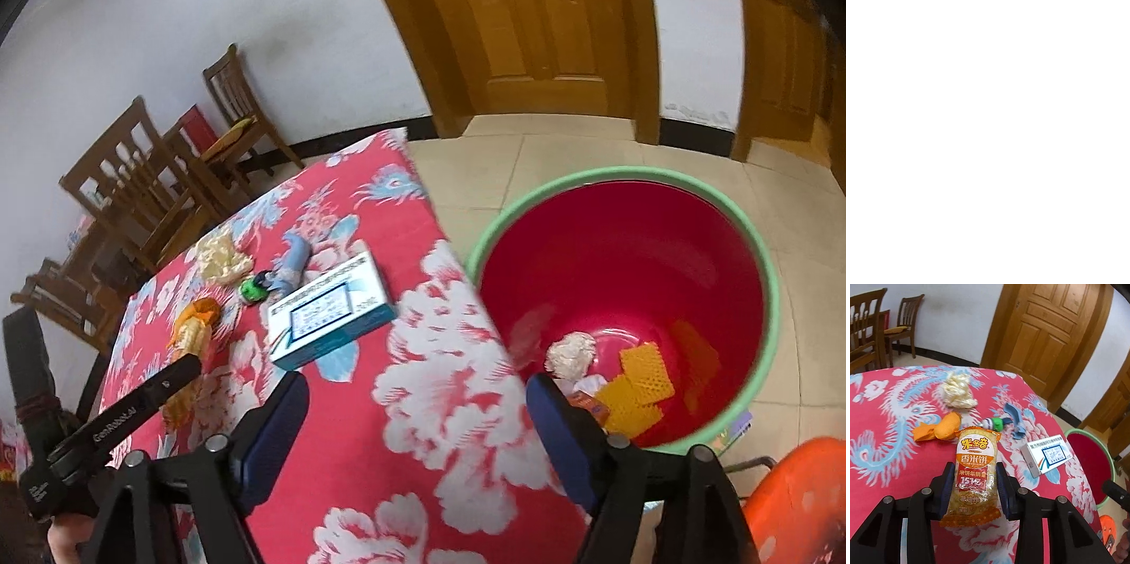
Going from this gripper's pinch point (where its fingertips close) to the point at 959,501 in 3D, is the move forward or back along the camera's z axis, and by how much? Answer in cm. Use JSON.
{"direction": "back", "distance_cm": 3.7}

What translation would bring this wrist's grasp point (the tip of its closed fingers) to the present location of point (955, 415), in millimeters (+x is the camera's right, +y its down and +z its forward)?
(-28, -53, 30)

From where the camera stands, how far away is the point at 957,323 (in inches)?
43.63

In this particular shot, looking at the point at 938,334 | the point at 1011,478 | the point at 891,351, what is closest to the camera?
the point at 1011,478

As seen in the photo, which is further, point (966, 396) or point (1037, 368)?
point (1037, 368)

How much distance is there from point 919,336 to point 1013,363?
127.2cm

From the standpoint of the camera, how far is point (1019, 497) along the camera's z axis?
0.238ft

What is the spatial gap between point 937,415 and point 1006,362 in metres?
1.47

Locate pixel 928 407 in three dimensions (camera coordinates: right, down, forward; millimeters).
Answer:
(-98, -27, 197)

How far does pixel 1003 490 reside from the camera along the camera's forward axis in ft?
0.28

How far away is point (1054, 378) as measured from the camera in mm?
1341

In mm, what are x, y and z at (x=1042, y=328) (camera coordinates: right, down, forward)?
(575, -990, 1047)

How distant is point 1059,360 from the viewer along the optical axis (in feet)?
3.93

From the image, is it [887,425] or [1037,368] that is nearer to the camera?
[887,425]

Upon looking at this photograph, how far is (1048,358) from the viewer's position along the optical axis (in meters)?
1.24

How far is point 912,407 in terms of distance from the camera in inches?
7.36

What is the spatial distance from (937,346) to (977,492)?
5.675ft

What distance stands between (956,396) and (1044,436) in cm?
17.2

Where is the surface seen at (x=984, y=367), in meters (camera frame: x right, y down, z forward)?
(-0.049, -0.615, 1.362)

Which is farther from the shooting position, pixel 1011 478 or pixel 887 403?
pixel 887 403

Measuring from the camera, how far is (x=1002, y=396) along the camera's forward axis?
0.915 feet

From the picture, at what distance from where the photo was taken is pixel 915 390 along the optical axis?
21.5 cm

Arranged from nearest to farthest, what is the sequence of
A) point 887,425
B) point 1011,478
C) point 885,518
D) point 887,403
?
point 885,518 → point 1011,478 → point 887,425 → point 887,403

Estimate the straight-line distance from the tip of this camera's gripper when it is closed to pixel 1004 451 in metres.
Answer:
0.07

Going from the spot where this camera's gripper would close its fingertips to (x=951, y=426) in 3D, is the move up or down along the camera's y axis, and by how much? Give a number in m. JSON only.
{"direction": "up", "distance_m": 0.040}

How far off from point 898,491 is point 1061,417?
5.204ft

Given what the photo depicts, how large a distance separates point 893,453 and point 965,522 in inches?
4.69
